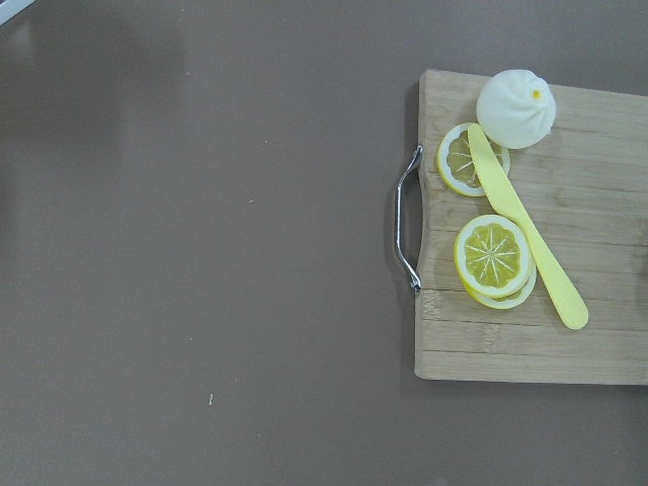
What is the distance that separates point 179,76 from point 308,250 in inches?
6.50

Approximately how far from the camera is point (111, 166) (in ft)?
1.123

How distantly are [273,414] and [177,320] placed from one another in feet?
0.313

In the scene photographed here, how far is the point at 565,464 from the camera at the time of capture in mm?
359

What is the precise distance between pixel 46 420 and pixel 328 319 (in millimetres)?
202

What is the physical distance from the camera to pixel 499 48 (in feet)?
1.316

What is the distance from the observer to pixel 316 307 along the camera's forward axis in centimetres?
34.9

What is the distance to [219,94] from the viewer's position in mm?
361

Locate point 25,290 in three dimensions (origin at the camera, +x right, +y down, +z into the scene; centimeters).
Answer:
(-20.5, 3.0, 32.3)

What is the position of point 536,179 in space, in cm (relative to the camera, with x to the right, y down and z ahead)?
(16.8, -5.2, 37.3)

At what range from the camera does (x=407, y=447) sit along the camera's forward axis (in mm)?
344

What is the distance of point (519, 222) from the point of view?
356 millimetres

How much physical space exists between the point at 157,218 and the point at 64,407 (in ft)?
0.466

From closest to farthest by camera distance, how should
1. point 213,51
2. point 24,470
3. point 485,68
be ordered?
point 24,470
point 213,51
point 485,68

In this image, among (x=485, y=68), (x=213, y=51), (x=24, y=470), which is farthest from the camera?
(x=485, y=68)

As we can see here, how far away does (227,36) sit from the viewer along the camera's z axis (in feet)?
1.209

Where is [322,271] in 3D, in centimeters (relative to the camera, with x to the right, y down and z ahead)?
(-0.1, 2.0, 35.4)

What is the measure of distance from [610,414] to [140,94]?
1.440 ft

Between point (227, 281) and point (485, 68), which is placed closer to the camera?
point (227, 281)

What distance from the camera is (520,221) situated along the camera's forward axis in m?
0.356

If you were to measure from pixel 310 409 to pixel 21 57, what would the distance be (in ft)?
1.092

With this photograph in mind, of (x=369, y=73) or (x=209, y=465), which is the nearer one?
(x=209, y=465)

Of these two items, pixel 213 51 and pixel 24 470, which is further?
pixel 213 51
